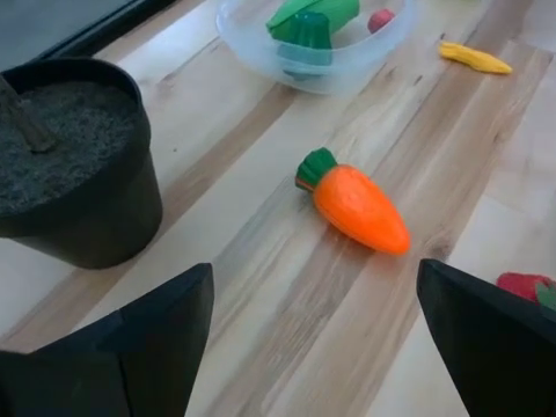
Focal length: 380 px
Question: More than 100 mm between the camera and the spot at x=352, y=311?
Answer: yes

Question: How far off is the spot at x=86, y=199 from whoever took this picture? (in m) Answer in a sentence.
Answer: Looking through the camera, the spot at x=86, y=199 is about 0.185 m away.

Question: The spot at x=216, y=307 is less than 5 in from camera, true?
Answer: no

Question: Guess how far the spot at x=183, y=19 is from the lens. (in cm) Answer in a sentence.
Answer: Seen from the camera, the spot at x=183, y=19 lies at a depth of 43.5 cm.

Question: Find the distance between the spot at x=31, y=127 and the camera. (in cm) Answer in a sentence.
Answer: The spot at x=31, y=127 appears at a camera distance of 20.1 cm.

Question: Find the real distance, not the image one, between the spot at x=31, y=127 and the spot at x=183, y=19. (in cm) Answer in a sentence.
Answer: The spot at x=31, y=127 and the spot at x=183, y=19 sit about 29.4 cm from each other.

